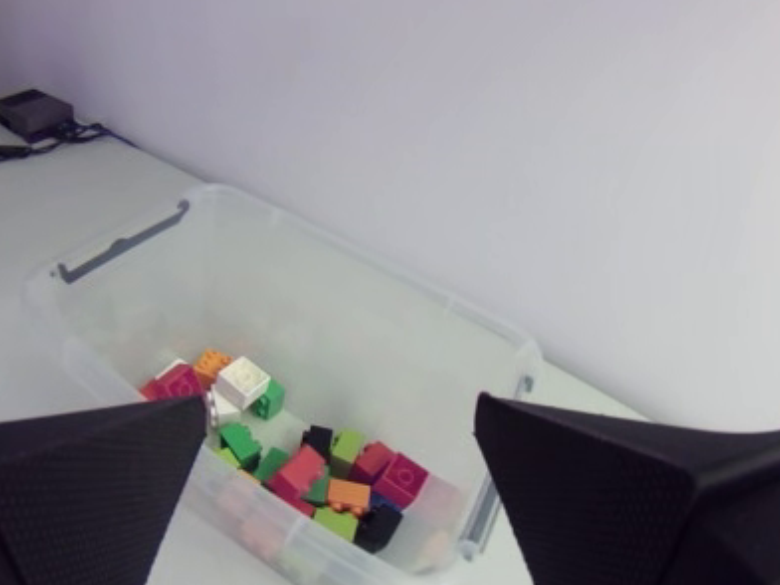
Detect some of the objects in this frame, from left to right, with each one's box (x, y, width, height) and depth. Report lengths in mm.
1. orange toy block: [193, 348, 40, 40], 399 mm
2. white toy block: [207, 390, 36, 40], 351 mm
3. white toy block: [213, 356, 58, 54], 354 mm
4. green toy block: [219, 424, 42, 46], 335 mm
5. green toy block: [249, 378, 36, 42], 377 mm
6. green toy block: [255, 448, 36, 36], 330 mm
7. red toy block: [269, 446, 57, 57], 306 mm
8. green toy block: [314, 507, 44, 34], 294 mm
9. orange toy block: [326, 480, 44, 37], 314 mm
10. green toy block: [330, 430, 34, 50], 346 mm
11. red toy block: [348, 442, 46, 44], 342 mm
12. red toy block: [374, 454, 54, 55], 318 mm

